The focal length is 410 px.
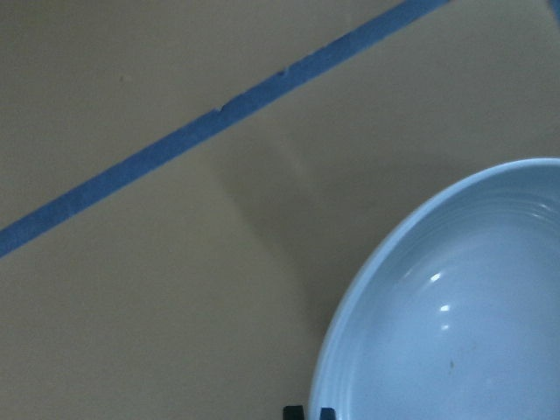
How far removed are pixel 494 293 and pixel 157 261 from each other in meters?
0.157

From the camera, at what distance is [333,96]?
186 mm

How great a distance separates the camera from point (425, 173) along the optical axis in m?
0.194

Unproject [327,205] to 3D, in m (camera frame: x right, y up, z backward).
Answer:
(0.022, 0.003, -0.189)

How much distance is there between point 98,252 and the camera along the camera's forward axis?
17.7 cm

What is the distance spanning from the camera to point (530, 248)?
192 millimetres

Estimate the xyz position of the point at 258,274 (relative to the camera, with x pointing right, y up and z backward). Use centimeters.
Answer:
(-1.0, -2.8, -18.7)

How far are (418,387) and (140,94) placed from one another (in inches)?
7.13

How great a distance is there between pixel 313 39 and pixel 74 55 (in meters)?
0.103

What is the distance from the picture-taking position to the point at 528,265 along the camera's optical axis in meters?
0.192

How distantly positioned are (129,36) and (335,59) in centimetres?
9.0

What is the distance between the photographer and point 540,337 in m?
0.195

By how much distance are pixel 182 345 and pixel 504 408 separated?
0.155m

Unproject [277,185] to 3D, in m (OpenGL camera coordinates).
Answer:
(-0.001, 0.012, -0.185)

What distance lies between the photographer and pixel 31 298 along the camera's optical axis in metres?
0.174

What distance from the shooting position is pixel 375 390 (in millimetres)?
184

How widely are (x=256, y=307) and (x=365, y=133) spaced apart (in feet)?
0.311

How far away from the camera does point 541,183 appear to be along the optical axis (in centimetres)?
18.9
